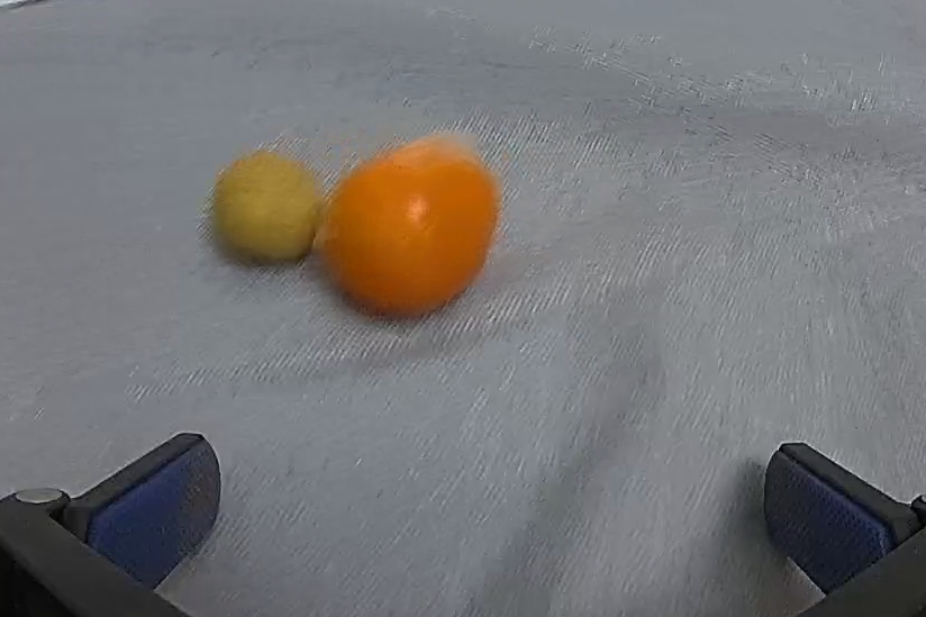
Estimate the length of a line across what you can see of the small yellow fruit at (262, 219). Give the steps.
True size: about 2.6 cm
Edges: (248, 264), (282, 157)
Size in the image = sqrt((282 - 248)^2 + (264 - 157)^2) = 112 px
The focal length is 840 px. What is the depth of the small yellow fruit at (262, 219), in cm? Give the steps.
Depth = focal length * true size / size in the image = 840 * 2.6 / 112 = 19.5 cm
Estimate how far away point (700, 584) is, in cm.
12.6
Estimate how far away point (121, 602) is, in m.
0.067
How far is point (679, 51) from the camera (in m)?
0.245
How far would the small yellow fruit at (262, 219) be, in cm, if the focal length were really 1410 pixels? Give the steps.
Depth = focal length * true size / size in the image = 1410 * 2.6 / 112 = 32.7 cm
